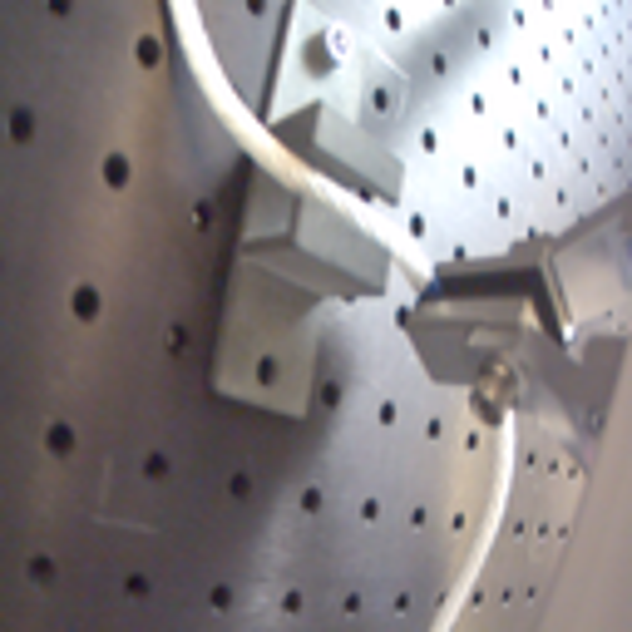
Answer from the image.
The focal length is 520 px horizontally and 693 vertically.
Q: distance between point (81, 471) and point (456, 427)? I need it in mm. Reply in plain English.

Taking depth into account, point (81, 471) and point (456, 427) are 136 mm apart.

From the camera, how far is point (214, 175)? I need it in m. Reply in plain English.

The estimated depth of point (214, 175) from the camera is 0.132 m.

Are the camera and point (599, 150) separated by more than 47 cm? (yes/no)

no

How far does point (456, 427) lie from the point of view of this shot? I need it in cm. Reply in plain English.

Measured from the camera, point (456, 427) is 19.4 cm away.

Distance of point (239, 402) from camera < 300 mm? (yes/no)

yes

